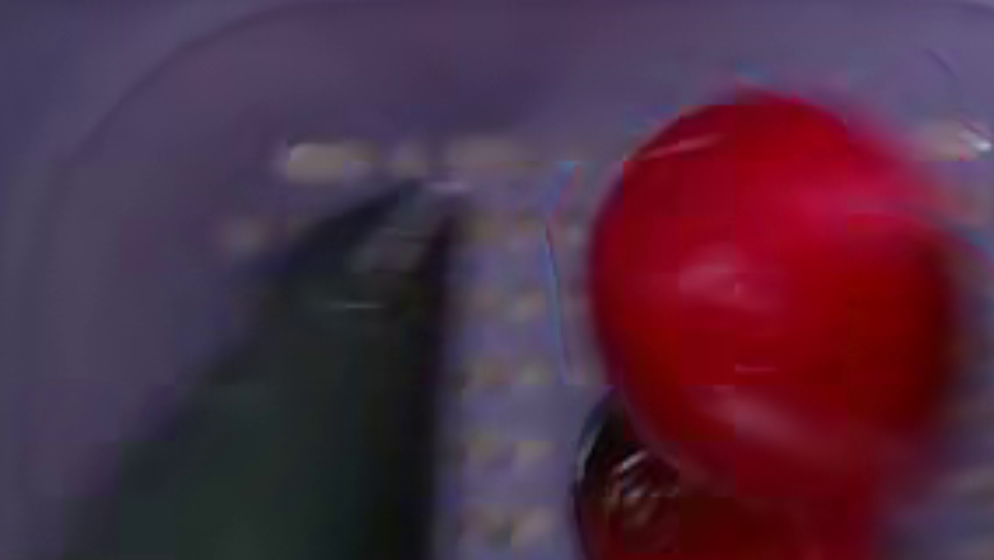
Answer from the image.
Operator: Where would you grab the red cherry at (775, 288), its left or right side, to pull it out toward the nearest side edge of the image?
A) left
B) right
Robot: B
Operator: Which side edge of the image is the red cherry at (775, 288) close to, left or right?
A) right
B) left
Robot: A
